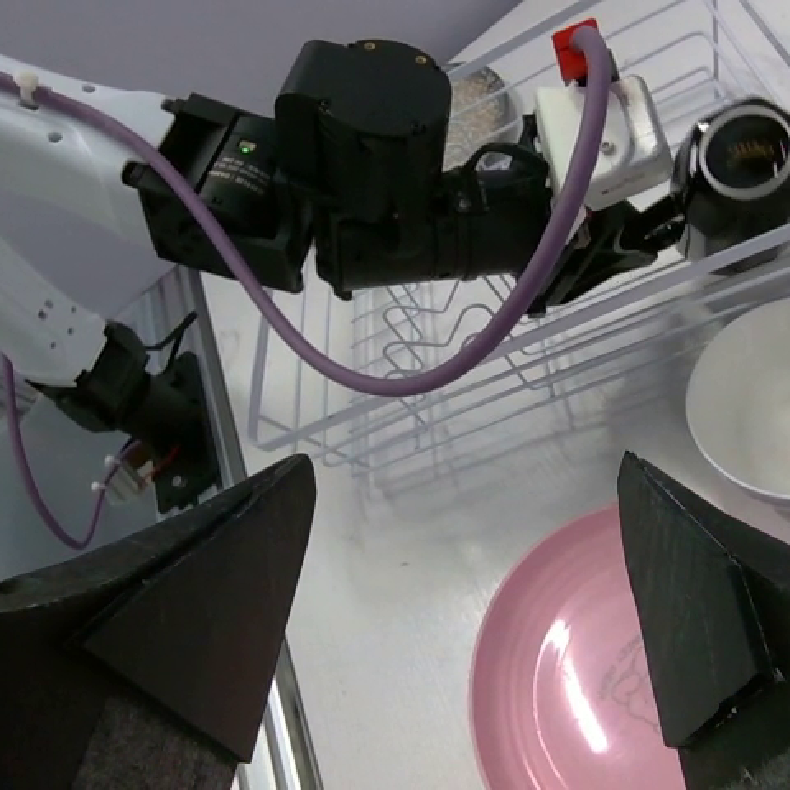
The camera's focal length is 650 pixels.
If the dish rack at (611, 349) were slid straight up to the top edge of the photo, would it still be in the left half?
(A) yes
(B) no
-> B
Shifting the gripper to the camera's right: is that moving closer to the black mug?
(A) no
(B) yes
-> B
